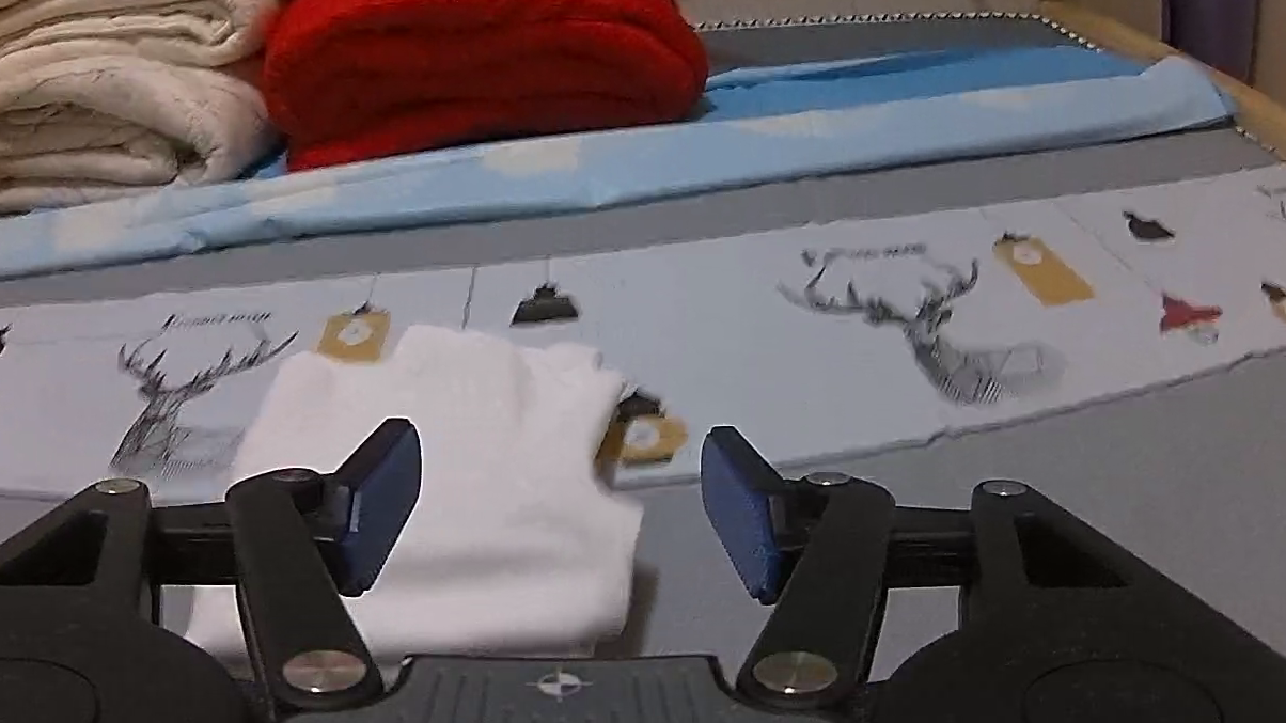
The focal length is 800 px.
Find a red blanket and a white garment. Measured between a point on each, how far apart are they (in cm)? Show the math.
Red blanket: at (560, 35), depth ≈ 94.4 cm
White garment: at (513, 555), depth ≈ 37.6 cm
Difference in the image plane ≈ 41.4 cm
Depth difference = 94.4 - 37.6 = 56.8 cm
Straight-line distance = sqrt(difference in the image plane^2 + depth difference^2) = sqrt(41.4^2 + 56.8^2) = 70.3 cm
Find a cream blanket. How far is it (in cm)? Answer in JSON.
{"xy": [127, 1], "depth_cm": 96.9}
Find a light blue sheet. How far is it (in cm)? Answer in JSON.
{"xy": [667, 160], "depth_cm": 88.9}
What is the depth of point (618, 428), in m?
0.530
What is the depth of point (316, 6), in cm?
96.3
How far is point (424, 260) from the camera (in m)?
0.786
